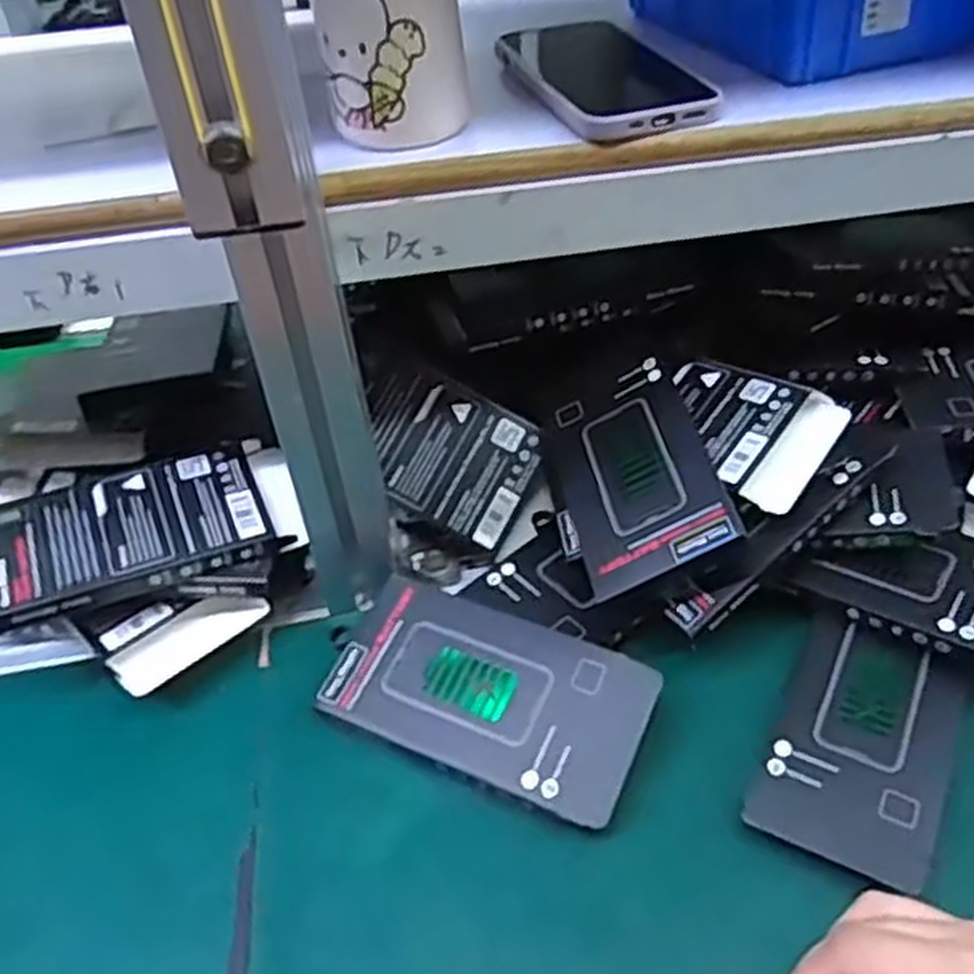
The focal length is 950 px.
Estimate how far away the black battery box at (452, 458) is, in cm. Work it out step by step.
Opposite edges: (367, 395), (535, 479)
Actual span ≈ 10.7 cm
Span in pixels = sqrt((535 - 367)^2 + (479 - 395)^2) = 188 px
Depth = focal length * actual span / span in pixels = 950 * 10.7 / 188 = 54.1 cm
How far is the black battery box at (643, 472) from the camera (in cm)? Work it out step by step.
Opposite edges: (577, 398), (662, 577)
Actual span ≈ 10.4 cm
Span in pixels = sqrt((662 - 577)^2 + (577 - 398)^2) = 198 px
Depth = focal length * actual span / span in pixels = 950 * 10.4 / 198 = 49.9 cm
